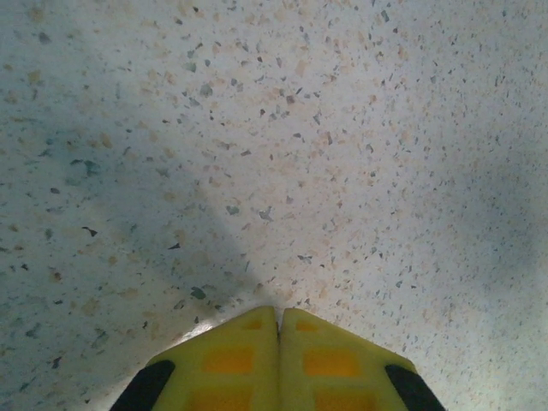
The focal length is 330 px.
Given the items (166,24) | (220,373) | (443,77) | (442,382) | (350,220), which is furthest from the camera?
(442,382)

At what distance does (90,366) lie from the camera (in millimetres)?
83

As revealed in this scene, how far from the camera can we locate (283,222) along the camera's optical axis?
0.369ft

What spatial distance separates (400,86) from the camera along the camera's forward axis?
13.9 centimetres

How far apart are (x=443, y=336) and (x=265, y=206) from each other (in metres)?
0.140

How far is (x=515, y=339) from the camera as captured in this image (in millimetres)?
238

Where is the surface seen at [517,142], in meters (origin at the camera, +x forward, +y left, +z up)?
(0.208, -0.154, 0.039)

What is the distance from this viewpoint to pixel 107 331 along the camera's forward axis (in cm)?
8.5

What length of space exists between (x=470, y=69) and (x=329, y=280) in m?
0.132

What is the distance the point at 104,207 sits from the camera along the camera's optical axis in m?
0.082

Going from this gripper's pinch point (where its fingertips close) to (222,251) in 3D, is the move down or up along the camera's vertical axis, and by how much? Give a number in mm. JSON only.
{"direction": "up", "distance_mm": 20}

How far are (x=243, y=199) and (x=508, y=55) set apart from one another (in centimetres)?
18.8

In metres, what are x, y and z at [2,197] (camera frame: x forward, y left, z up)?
(0.070, 0.058, 0.002)

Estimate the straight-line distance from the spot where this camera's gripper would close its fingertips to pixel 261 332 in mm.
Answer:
18

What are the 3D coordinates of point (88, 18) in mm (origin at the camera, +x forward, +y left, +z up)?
(76, 43, 43)

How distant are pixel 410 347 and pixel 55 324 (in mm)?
153

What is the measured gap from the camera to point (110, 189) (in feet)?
0.269

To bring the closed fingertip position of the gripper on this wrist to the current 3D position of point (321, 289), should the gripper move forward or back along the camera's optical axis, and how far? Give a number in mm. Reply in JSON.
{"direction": "forward", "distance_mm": 33}

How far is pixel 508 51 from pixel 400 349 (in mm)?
176

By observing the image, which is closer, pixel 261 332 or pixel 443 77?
pixel 261 332

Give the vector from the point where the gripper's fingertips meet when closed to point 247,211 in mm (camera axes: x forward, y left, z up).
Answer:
(11, 9, 32)

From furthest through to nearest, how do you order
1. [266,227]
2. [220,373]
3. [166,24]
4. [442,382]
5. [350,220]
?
[442,382] > [350,220] > [266,227] > [166,24] > [220,373]

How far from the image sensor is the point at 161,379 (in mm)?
58

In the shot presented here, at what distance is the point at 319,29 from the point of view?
4.43 inches

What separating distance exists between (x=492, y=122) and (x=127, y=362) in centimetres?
21.1

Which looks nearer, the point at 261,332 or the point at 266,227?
the point at 261,332
